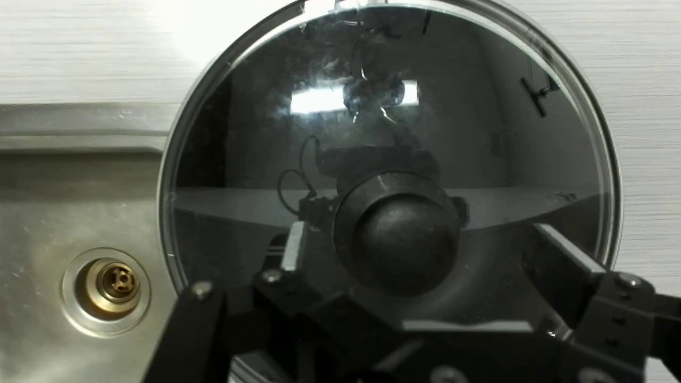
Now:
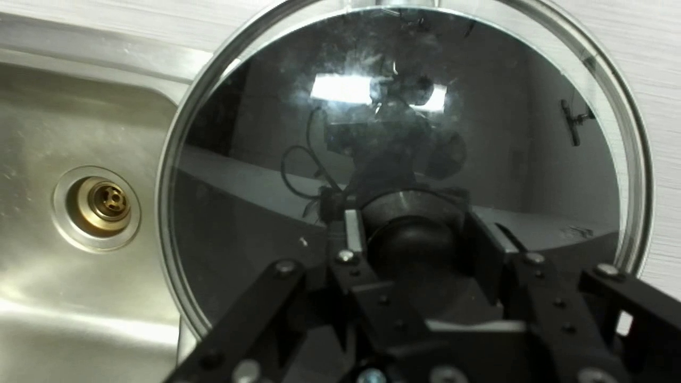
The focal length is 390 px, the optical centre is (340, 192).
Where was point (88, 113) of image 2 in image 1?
[89, 196]
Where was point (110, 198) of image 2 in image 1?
[119, 279]
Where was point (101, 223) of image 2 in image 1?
[111, 306]
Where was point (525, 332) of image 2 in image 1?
on the gripper
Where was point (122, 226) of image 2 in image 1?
[132, 306]
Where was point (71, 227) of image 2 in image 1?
[81, 315]
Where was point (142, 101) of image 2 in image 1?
[140, 175]
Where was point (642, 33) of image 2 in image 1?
[577, 17]
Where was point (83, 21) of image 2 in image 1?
[79, 98]
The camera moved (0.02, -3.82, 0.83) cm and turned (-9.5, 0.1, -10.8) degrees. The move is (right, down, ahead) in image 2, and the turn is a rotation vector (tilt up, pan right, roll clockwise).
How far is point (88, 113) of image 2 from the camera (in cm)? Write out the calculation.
Same point in image 1: (89, 196)
Lens distortion: small
With the camera's turn undone = (89, 196) rotated by (9.5, -0.1, 10.8) degrees = (92, 83)
Disparity in y = 83 - 113 = -30 px
Pixels from centre = 83 - 192 = -109 px
Depth = (focal length × move down - pixels from centre × move ahead) / disparity = (390 × (-3.82) - (-109) × 0.83) / (-30) = (-1489.8 - (-90.47)) / (-30) = -1399.33 / (-30) = 46.6 cm
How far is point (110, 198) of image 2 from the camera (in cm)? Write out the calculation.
Same point in image 1: (119, 279)
Lens distortion: small
With the camera's turn undone = (119, 279) rotated by (9.5, -0.1, 10.8) degrees = (115, 171)
Disparity in y = 171 - 198 = -27 px
Pixels from centre = 171 - 192 = -21 px
Depth = (focal length × move down - pixels from centre × move ahead) / disparity = (390 × (-3.82) - (-21) × 0.83) / (-27) = (-1489.8 - (-17.43)) / (-27) = -1472.37 / (-27) = 54.5 cm
